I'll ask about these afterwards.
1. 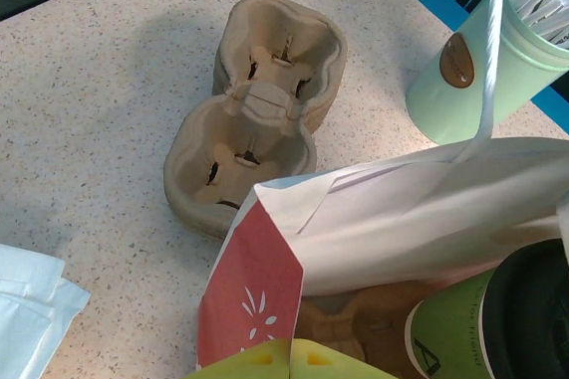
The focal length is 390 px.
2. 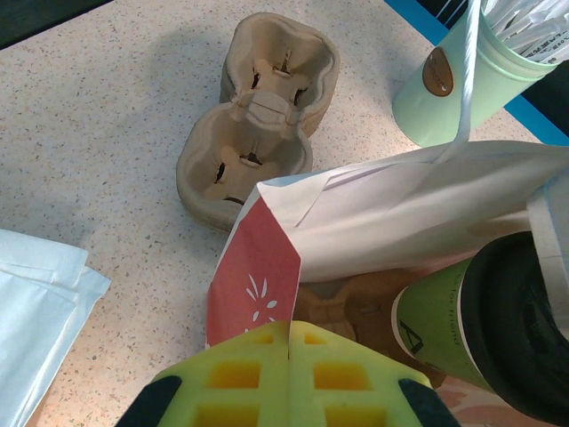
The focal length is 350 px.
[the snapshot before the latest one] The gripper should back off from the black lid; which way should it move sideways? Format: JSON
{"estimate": "left"}
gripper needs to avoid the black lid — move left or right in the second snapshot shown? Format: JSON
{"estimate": "left"}
